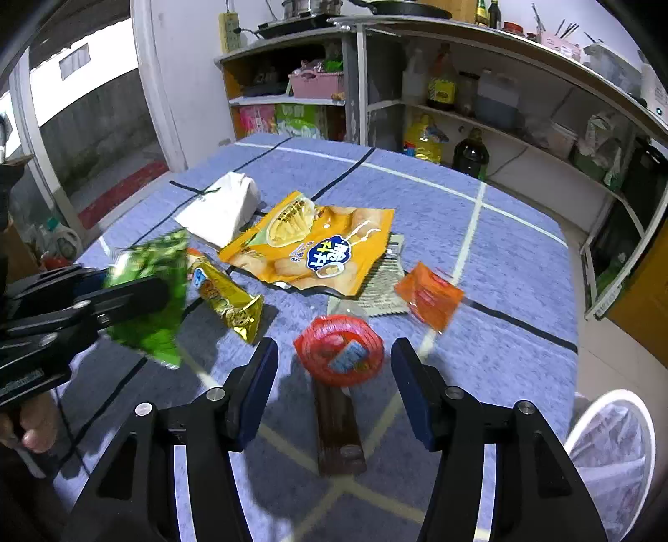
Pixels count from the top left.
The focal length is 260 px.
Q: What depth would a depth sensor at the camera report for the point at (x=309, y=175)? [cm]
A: Around 31.4 cm
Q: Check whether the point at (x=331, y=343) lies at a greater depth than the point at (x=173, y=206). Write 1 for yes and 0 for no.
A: 0
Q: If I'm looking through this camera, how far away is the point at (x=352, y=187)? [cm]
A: Around 28.9 cm
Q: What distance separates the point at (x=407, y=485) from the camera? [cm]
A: Around 10.4 cm
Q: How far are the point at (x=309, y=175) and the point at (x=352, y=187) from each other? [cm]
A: Around 6.4 cm
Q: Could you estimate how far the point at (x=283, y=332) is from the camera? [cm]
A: Around 17.4 cm
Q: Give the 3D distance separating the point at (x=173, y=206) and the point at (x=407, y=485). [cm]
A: Around 39.3 cm
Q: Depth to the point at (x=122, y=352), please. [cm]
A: Around 16.1 cm
